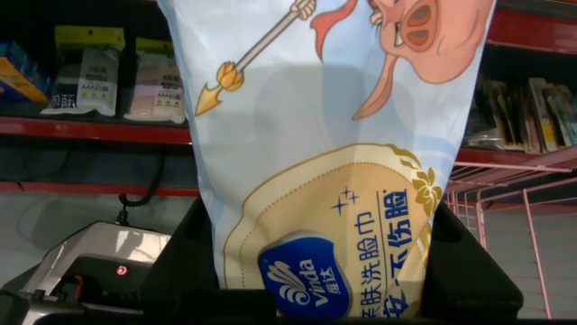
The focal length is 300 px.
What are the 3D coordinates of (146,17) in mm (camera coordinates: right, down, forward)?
(-336, -351, 693)

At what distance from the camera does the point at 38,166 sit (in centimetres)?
98.3

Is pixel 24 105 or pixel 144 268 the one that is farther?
pixel 144 268

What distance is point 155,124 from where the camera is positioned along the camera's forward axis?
66.8 cm

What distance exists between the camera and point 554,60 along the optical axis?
2.736ft

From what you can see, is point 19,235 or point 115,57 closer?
point 115,57

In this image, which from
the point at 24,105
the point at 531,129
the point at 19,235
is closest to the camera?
the point at 24,105

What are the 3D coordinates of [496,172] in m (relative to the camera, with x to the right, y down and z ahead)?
(0.404, 0.017, 0.558)

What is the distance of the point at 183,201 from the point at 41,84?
586 millimetres

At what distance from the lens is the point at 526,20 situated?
1.208ft

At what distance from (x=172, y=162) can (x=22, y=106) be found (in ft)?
1.481

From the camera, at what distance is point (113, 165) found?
101.0 cm

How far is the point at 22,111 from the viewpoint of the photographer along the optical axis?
25.24 inches

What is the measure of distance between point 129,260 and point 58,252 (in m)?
0.205

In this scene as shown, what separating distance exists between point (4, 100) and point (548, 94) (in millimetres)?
1420

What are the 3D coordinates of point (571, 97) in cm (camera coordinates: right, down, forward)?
(86.7, -20.6, 88.1)

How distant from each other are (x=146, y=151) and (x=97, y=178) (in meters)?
0.180

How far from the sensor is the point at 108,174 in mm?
1002

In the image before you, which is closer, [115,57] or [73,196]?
[115,57]

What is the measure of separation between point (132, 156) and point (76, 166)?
18.7 centimetres

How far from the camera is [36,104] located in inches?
25.39

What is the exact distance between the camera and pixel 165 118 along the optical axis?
2.192 ft

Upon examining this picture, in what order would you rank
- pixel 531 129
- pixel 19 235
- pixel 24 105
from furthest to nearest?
pixel 19 235, pixel 531 129, pixel 24 105
